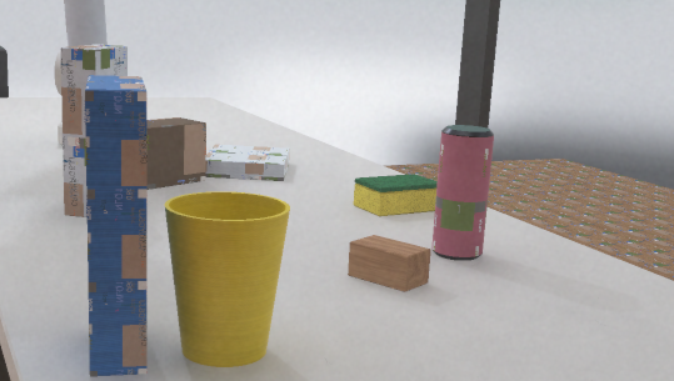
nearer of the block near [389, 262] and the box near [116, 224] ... the box
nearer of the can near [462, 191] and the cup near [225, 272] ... the cup
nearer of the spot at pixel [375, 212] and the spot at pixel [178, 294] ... the spot at pixel [178, 294]
